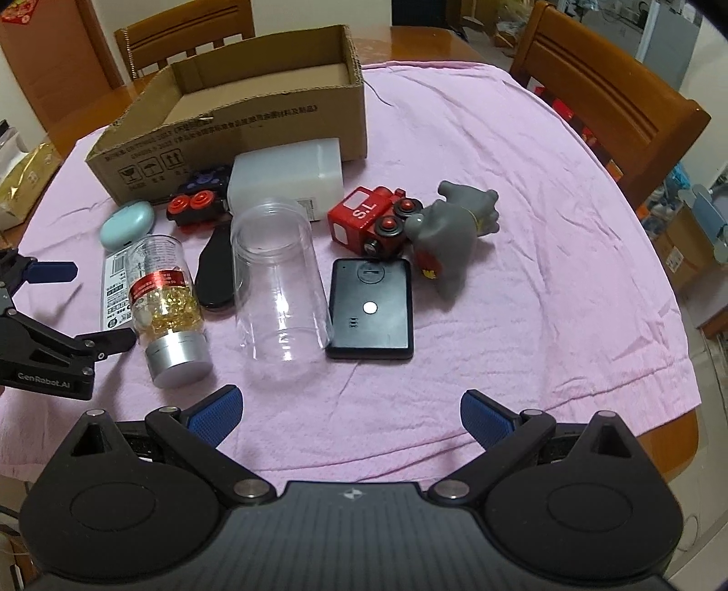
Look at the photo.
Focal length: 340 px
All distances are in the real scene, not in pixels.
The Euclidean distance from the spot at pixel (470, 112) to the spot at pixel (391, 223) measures 22.1 centimeters.
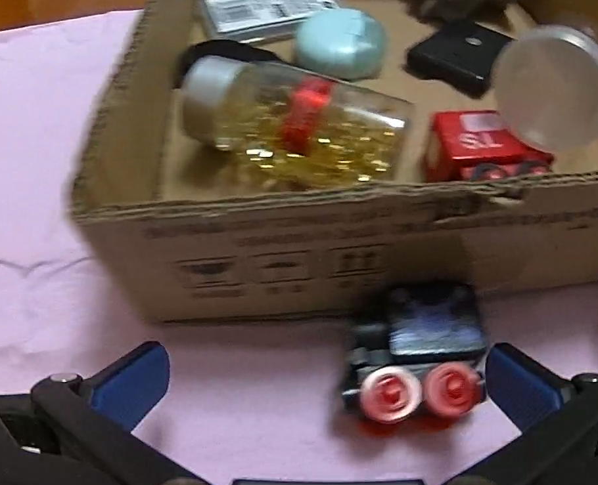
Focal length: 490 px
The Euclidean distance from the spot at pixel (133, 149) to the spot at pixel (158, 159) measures 3.6 centimeters.
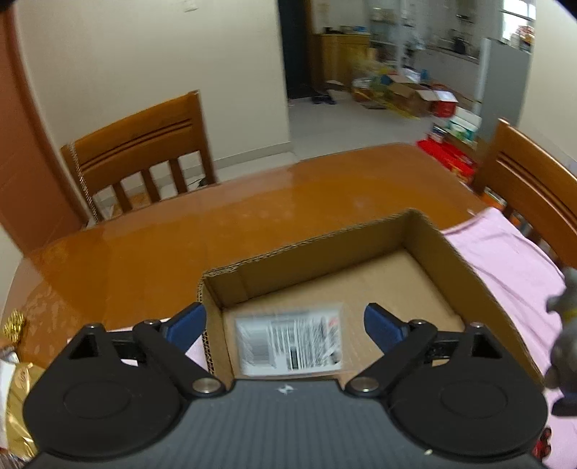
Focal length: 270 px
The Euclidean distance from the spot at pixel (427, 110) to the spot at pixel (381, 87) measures 63.2 centimeters.
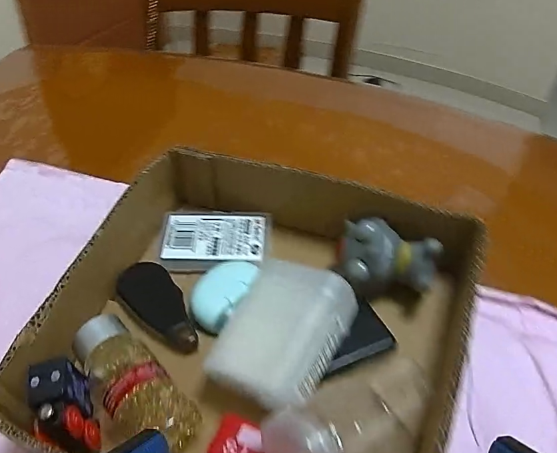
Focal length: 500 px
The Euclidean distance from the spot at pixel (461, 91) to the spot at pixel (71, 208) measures 196.9 centimeters.
